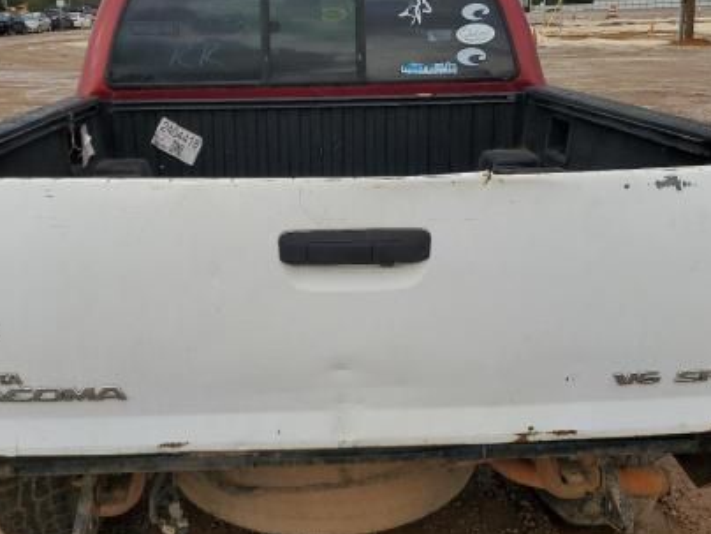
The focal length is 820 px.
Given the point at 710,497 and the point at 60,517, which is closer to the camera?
the point at 60,517

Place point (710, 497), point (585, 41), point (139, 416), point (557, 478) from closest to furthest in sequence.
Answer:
point (139, 416) < point (557, 478) < point (710, 497) < point (585, 41)

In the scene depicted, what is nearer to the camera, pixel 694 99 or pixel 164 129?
pixel 164 129

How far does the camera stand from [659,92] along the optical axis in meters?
16.0

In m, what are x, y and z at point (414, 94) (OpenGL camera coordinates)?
(0.27, 0.79, -3.74)

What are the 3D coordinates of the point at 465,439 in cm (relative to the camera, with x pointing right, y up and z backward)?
(27, -42, -205)

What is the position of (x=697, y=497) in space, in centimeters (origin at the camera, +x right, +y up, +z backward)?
(134, -90, -332)

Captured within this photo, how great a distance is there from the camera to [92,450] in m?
1.98

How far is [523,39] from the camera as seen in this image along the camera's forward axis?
12.2 feet

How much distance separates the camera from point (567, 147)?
3453 millimetres

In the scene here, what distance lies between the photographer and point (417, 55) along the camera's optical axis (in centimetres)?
369

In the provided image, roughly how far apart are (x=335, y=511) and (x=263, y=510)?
0.21 meters

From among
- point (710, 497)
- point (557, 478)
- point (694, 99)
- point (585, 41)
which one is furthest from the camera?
point (585, 41)

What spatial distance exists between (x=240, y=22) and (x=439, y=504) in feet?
7.32

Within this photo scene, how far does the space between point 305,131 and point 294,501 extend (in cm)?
194

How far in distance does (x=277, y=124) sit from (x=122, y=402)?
208 centimetres

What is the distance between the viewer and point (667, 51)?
87.0 ft

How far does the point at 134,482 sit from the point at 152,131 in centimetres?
189

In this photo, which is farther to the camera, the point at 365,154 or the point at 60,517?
the point at 365,154

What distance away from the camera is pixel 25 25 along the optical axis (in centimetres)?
5368

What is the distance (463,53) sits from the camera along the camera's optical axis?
3.71m

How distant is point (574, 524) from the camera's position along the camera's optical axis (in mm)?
3006

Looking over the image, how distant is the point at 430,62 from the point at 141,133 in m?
1.35
